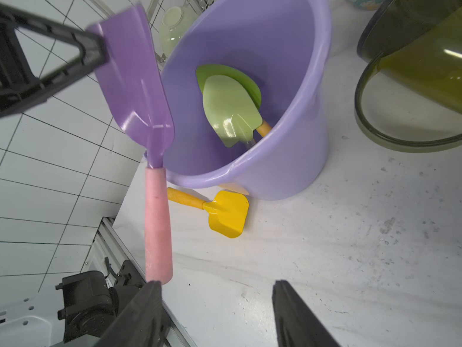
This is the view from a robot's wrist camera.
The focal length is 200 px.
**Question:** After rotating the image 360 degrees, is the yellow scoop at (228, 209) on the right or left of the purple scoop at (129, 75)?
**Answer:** right

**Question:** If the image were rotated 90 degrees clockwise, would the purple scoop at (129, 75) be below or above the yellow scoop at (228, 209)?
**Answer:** above

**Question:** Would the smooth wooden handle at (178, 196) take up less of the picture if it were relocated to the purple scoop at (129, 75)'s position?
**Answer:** no

